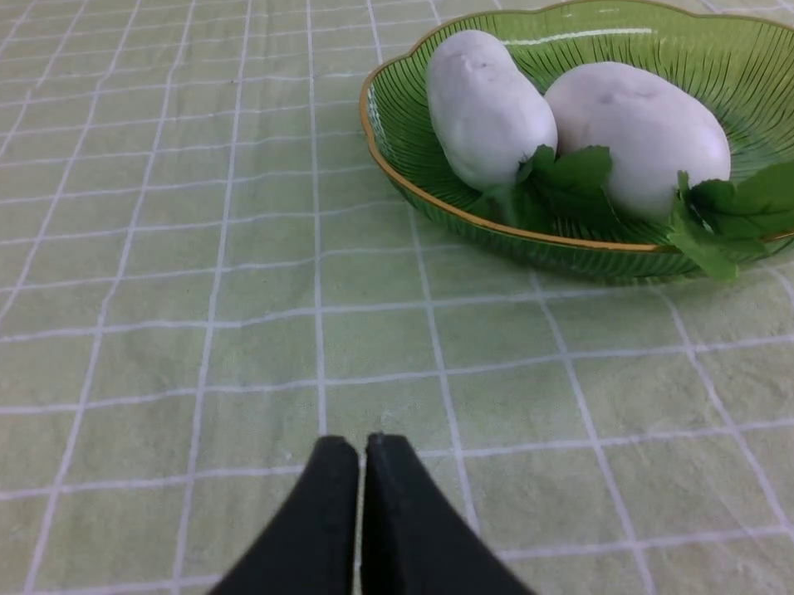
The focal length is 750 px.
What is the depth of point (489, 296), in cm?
32.0
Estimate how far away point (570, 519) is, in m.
0.240
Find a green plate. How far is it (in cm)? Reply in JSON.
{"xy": [765, 73], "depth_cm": 40.1}
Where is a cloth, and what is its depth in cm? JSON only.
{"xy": [59, 329], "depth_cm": 32.7}
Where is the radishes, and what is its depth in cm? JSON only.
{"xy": [486, 104], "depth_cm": 34.1}
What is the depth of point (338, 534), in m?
0.085
